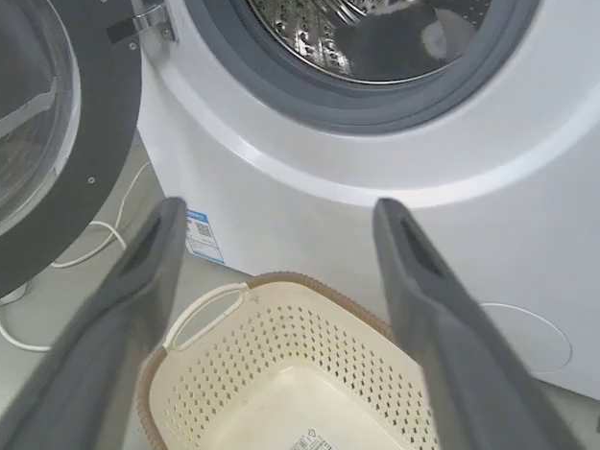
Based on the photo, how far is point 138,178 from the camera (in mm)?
1072

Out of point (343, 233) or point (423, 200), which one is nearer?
point (423, 200)

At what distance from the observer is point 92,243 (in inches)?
36.03

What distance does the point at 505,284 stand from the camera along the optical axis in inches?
19.31

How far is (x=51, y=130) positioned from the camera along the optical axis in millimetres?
433

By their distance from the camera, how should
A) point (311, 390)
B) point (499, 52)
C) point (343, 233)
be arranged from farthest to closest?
point (311, 390) → point (343, 233) → point (499, 52)

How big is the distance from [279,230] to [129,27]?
30.6cm

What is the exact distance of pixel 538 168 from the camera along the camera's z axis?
387 millimetres

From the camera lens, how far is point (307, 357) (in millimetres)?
634

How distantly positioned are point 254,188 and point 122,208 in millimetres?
518

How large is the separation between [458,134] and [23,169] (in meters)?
0.404

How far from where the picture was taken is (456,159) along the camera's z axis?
43.9cm

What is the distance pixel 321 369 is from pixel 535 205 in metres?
0.342

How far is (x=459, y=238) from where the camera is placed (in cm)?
47.8

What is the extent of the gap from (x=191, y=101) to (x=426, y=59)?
0.277 m

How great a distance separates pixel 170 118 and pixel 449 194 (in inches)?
13.78

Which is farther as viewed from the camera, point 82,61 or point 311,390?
point 311,390

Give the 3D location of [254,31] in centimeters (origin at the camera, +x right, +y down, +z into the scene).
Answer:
(-5.2, -22.2, 52.0)

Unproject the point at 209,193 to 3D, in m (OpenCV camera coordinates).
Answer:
(-0.127, -0.045, 0.652)

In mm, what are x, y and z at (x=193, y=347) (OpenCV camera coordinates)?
(-122, 139, 541)

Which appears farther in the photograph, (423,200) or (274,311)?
(274,311)

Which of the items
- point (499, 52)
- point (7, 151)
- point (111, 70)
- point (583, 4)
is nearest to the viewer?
point (583, 4)

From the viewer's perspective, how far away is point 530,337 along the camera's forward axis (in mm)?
525
